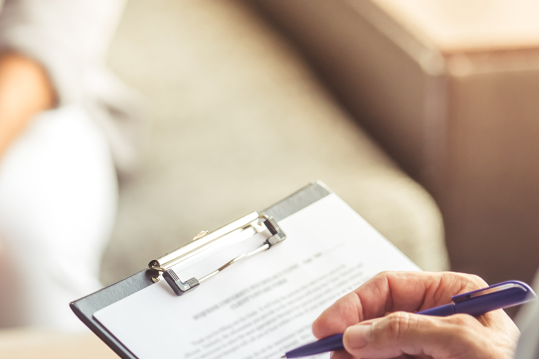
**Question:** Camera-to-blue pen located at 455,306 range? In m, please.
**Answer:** It's about 0.80 metres away.

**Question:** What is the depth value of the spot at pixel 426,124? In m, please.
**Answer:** Somewhere near 1.71 metres.

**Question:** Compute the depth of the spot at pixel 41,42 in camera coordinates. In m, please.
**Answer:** Its depth is about 1.56 metres.

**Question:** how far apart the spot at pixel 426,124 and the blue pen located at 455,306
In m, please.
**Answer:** They're about 0.95 metres apart.

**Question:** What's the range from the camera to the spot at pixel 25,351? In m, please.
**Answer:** It's roughly 1.21 metres from the lens.

